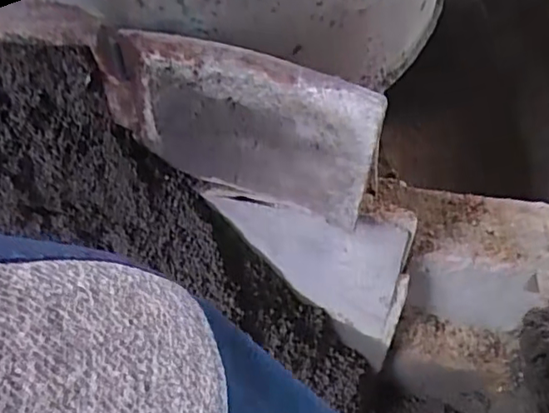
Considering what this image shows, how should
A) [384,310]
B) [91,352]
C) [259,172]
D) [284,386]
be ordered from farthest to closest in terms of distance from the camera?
[384,310]
[259,172]
[284,386]
[91,352]

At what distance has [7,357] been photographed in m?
0.171

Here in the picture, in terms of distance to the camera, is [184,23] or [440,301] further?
[440,301]

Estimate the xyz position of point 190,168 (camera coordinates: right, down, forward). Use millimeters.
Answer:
(-141, -63, 978)

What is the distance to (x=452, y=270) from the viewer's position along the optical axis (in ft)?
3.784

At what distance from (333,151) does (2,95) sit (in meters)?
0.532

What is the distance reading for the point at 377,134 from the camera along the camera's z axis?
0.782m

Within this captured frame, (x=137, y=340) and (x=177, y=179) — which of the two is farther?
(x=177, y=179)

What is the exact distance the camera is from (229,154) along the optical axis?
3.055 feet

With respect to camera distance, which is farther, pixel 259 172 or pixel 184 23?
pixel 259 172

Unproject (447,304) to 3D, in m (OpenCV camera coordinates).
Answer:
(0.356, 0.202, 1.206)

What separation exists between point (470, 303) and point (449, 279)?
8.1 centimetres

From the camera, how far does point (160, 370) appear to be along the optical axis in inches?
7.89

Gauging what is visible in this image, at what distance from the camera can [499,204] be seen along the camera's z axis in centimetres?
117.3

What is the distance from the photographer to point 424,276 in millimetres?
1169

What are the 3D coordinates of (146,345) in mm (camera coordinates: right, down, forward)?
(-44, 48, 201)

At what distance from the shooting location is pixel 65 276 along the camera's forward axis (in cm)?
19.7

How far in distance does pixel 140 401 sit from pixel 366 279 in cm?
93.1

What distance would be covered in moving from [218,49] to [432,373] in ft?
2.839

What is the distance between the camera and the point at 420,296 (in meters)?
1.203

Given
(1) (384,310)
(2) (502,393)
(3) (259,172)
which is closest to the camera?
(3) (259,172)

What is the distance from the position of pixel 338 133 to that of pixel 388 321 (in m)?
0.492

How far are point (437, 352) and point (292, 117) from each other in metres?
0.684
